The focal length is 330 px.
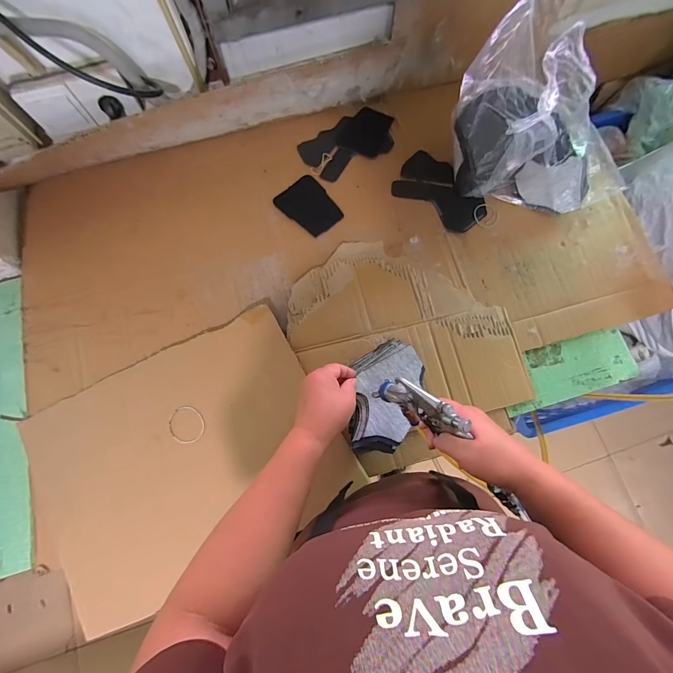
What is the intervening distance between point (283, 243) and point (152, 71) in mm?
380

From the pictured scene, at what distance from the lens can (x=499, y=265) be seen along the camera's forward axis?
63.4cm

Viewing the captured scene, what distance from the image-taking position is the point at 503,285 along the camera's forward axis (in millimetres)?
624

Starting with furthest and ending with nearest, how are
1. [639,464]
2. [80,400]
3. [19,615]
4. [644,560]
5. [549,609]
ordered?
[639,464] → [19,615] → [80,400] → [644,560] → [549,609]

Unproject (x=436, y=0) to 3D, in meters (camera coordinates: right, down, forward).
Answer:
(0.179, -0.601, 0.595)

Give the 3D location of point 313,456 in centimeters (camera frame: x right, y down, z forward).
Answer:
(-2.7, 13.7, 37.9)

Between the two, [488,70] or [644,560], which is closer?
[644,560]

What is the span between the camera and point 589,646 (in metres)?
0.18

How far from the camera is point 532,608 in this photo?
19.8 centimetres

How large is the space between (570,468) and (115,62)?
1719mm

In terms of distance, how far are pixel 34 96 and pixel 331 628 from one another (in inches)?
31.74

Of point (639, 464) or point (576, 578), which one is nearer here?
point (576, 578)

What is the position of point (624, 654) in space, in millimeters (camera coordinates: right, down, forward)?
(152, 168, 175)

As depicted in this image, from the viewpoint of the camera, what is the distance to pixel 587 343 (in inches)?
24.06

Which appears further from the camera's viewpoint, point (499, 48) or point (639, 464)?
point (639, 464)

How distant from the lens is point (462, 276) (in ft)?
2.08

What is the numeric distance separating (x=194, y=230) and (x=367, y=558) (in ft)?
2.07

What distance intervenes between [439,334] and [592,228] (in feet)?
1.22

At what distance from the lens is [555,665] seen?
0.566 feet

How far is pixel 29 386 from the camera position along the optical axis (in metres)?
0.61

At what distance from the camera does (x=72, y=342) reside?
2.020 feet

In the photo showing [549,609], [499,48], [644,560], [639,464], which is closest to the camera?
[549,609]

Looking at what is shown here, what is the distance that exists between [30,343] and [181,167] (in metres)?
0.45
